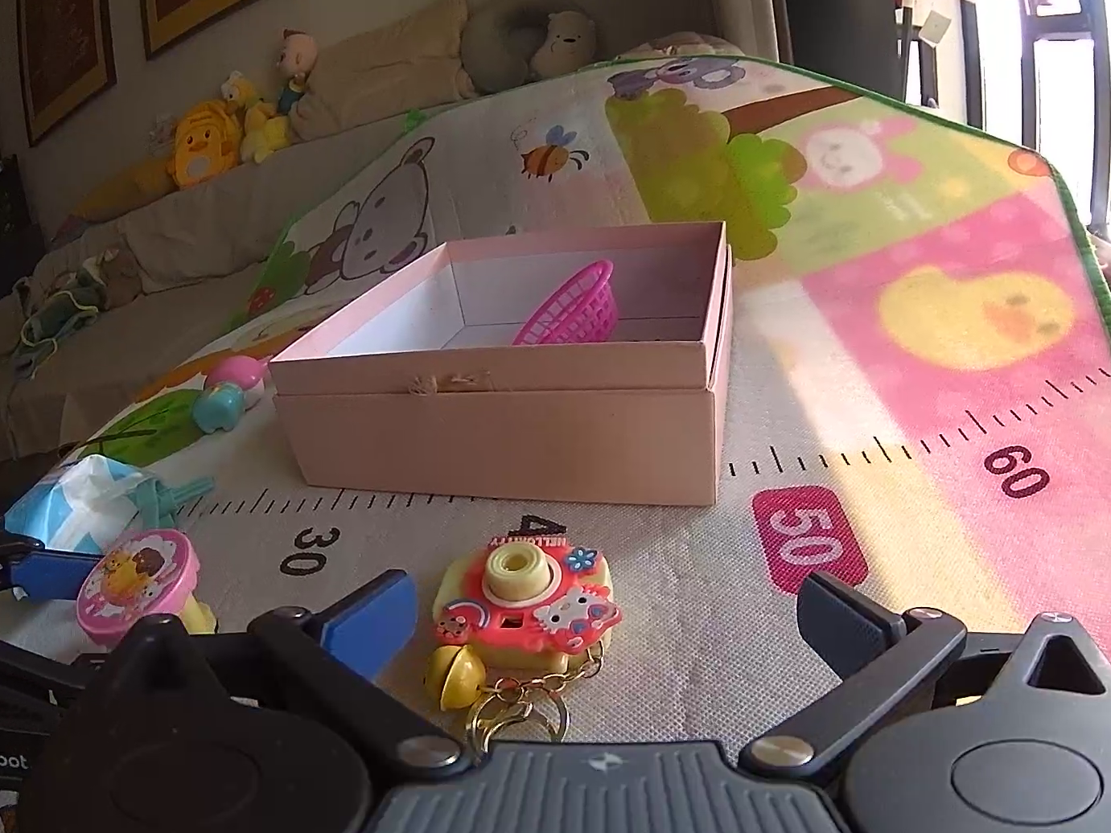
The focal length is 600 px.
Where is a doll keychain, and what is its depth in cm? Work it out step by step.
Position in the image: (527, 602)
Edge pixels: (432, 606), (598, 672)
Span in pixels = √((598 − 432)² + (672 − 606)²) = 179 px
Actual span ≈ 5.4 cm
Depth = focal length × actual span ÷ span in pixels = 600 × 5.4 ÷ 179 = 18.1 cm
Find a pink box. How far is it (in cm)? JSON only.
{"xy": [411, 388], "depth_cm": 23.0}
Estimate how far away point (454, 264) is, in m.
0.402
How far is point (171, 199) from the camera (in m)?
1.286
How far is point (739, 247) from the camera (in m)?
0.456
